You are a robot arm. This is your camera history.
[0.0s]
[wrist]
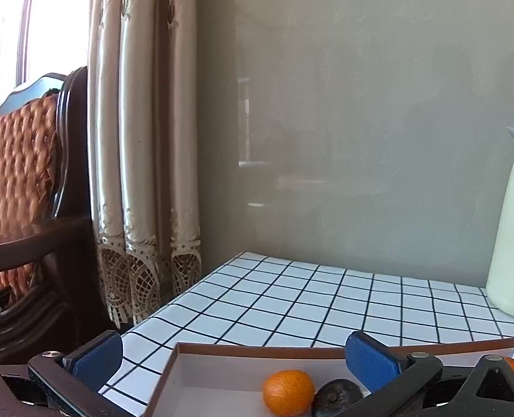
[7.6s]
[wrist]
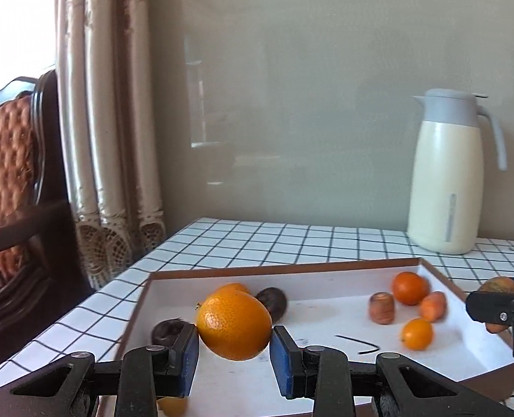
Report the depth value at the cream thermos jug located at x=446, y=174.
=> 19.4 in
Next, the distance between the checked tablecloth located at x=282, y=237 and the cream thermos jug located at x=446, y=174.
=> 12.4 in
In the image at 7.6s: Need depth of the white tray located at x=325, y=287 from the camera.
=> 15.5 in
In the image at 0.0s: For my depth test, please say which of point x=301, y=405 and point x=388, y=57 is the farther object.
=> point x=388, y=57
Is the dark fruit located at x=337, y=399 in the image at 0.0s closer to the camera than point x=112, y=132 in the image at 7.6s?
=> yes
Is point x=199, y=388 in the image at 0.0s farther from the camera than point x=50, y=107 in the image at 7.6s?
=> no
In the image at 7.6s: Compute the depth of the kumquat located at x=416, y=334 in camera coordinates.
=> 11.2 in
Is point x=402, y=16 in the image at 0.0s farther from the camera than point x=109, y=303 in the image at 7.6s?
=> yes
